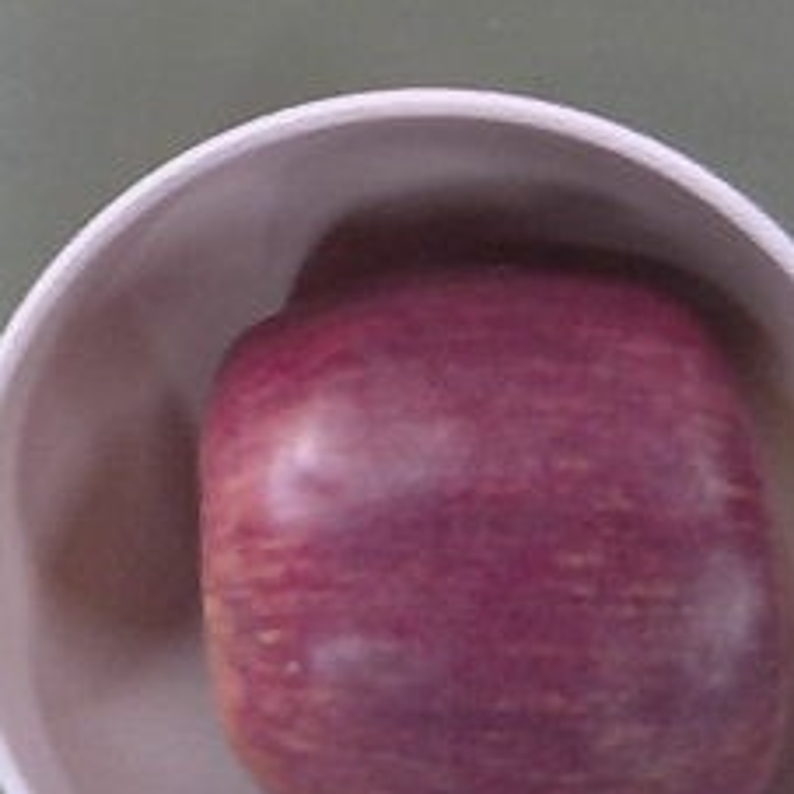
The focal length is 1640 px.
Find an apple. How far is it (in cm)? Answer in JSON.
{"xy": [501, 641], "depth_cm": 18.6}
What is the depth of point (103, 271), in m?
0.210
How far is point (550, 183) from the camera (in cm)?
21.4
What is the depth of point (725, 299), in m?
0.210
